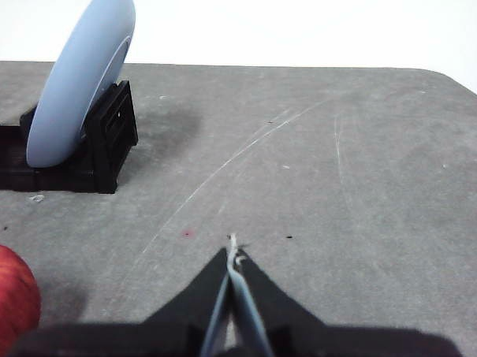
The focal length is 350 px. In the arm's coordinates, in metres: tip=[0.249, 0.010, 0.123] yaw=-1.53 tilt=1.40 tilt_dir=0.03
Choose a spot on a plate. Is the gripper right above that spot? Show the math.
Plate: pixel (88, 66)
Where the gripper would land: below the picture
Error right in the picture ≈ -0.118 m
Error up in the picture ≈ 0.199 m
Picture right, in the arm's axes = (cos(yaw), sin(yaw)) = (cos(-1.53), sin(-1.53)) = (0.041, -0.999)
Picture up, in the arm's axes = (-sin(yaw), cos(yaw)) = (0.999, 0.041)
Move = error right × picture right + error up × picture up = -0.118 × (0.041, -0.999) + 0.199 × (0.999, 0.041) = (0.194, 0.126) m
New position = tip + move = (0.249, 0.010) + (0.194, 0.126) = (0.443, 0.136) m
Distance to move = √(0.194² + 0.126²) = 0.231 m
Lined up (within 0.02 m)? 0.231 ≥ 0.02, so no
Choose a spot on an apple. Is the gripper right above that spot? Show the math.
Apple: pixel (8, 295)
Where the gripper would land: below the picture
Error right in the picture ≈ -0.113 m
Error up in the picture ≈ 0.029 m
Picture right, in the arm's axes = (cos(yaw), sin(yaw)) = (cos(-1.53), sin(-1.53)) = (0.041, -0.999)
Picture up, in the arm's axes = (-sin(yaw), cos(yaw)) = (0.999, 0.041)
Move = error right × picture right + error up × picture up = -0.113 × (0.041, -0.999) + 0.029 × (0.999, 0.041) = (0.024, 0.114) m
New position = tip + move = (0.249, 0.010) + (0.024, 0.114) = (0.273, 0.124) m
Distance to move = √(0.024² + 0.114²) = 0.116 m
Lined up (within 0.02 m)? 0.116 ≥ 0.02, so no
